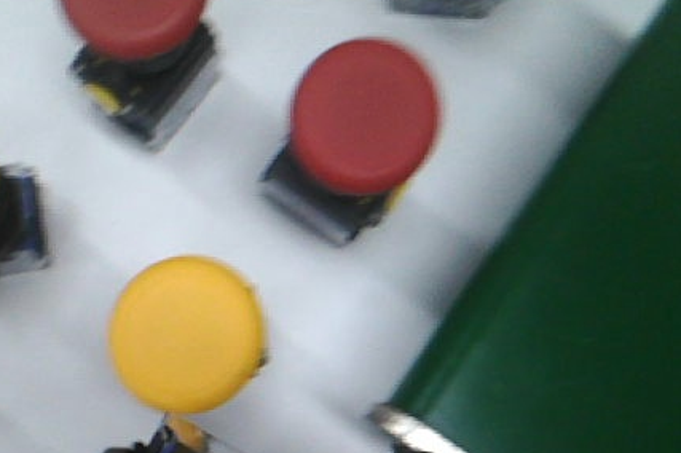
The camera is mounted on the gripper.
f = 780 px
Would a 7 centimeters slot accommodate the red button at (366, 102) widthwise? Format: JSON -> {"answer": true}
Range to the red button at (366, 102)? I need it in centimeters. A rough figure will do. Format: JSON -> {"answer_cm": 19}
